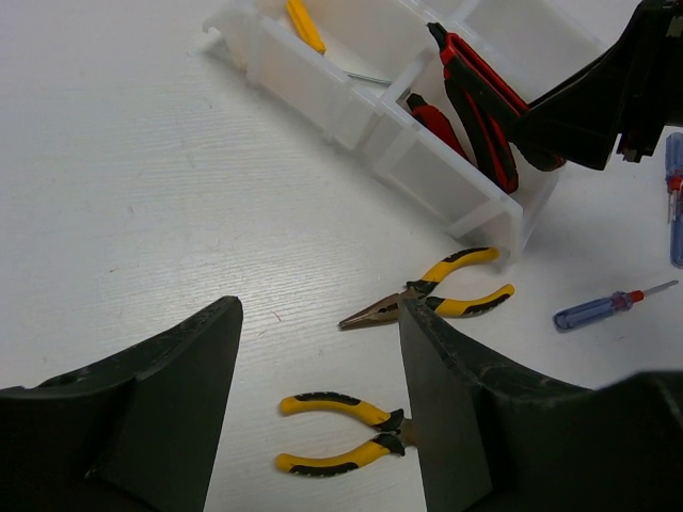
If your gaze crosses the photo side to side and lands on the blue-handled screwdriver at (596,309) earlier than the pliers at (395,427), which edge is it heading toward, left or right?
Answer: left
Facing the camera, which way do I nudge the blue-handled screwdriver at (596,309) so it gets nearer the pliers at (395,427), my right or left?
Answer: right
